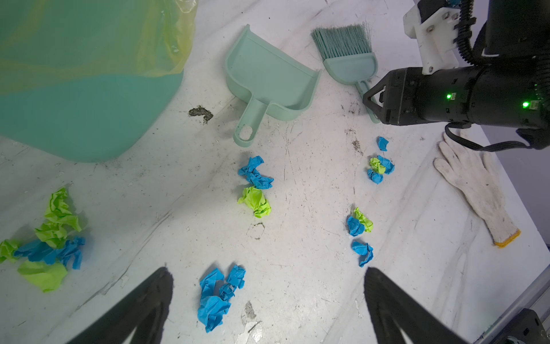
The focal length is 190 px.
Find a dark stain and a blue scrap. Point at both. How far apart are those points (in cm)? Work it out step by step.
Dark stain: at (199, 111), depth ≈ 27.4 cm
Blue scrap: at (256, 179), depth ≈ 24.9 cm
Offset across the image ≈ 12.1 cm
Depth offset = 27.4 - 24.9 = 2.5 cm
Total distance = √(offset across the image² + depth offset²) = √(12.1² + 2.5²) = 12.4 cm
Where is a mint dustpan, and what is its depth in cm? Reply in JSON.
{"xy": [268, 79], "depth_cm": 31.7}
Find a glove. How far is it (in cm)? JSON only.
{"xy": [472, 175], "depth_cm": 37.9}
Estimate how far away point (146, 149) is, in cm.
24.3
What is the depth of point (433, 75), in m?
0.232
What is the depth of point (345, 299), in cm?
26.1
